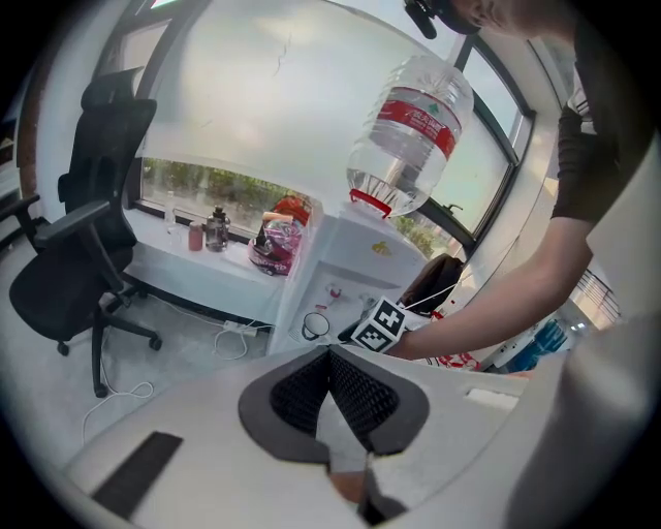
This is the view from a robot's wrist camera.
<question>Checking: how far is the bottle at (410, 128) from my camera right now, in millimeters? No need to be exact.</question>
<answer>242 millimeters</answer>
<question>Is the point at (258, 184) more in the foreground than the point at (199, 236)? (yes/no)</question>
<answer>no</answer>
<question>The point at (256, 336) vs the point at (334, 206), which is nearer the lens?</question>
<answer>the point at (334, 206)</answer>
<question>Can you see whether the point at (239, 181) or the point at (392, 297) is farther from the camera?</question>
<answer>the point at (239, 181)</answer>
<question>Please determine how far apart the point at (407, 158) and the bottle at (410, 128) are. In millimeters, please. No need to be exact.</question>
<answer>66 millimeters</answer>
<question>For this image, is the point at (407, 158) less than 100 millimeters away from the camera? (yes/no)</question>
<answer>no</answer>
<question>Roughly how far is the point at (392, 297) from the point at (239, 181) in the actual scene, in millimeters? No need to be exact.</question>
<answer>990 millimeters</answer>
